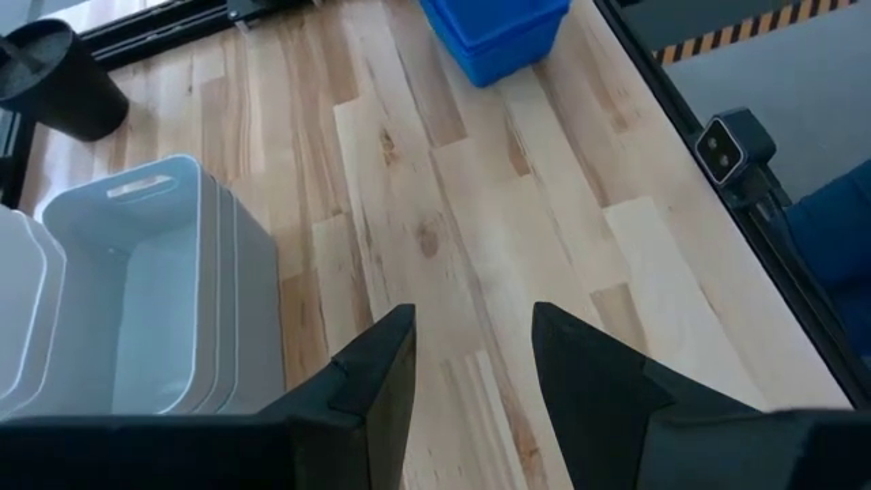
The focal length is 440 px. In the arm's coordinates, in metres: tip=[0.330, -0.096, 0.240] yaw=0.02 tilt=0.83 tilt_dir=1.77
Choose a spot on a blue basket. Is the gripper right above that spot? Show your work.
Blue basket: at (497, 34)
Going straight down, the gripper lands at: (518, 419)
Gap right in the image: about 0.011 m (as if seen from straight overhead; perspective puts the point's pixel left of the landing spot)
Gap up in the image: about 0.321 m
Image right, in the arm's axes = (cos(yaw), sin(yaw)) = (cos(0.02), sin(0.02)) = (1.000, 0.020)
Image up, in the arm's axes = (-sin(yaw), cos(yaw)) = (-0.020, 1.000)
Move = gap right * image right + gap up * image up = 0.011 * (1.000, 0.020) + 0.321 * (-0.020, 1.000) = (0.005, 0.321) m
Target = tip + move = (0.330, -0.096) + (0.005, 0.321) = (0.335, 0.225) m
Distance to move = sqrt(0.005^2 + 0.321^2) = 0.321 m
Lined up (within 0.02 m)? 0.321 >= 0.02, so no
